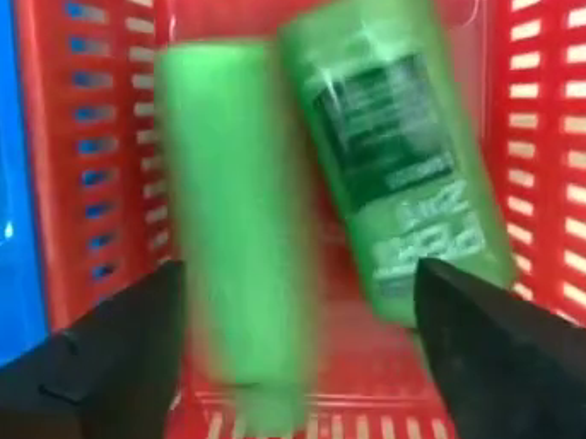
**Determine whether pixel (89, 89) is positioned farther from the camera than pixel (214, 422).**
No.

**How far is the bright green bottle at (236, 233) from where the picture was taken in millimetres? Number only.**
131

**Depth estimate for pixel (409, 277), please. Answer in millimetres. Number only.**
132

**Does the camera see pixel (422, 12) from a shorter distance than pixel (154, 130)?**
Yes.

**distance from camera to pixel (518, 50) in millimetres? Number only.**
133

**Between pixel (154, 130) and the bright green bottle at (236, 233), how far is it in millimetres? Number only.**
38

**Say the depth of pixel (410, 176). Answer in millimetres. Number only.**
125

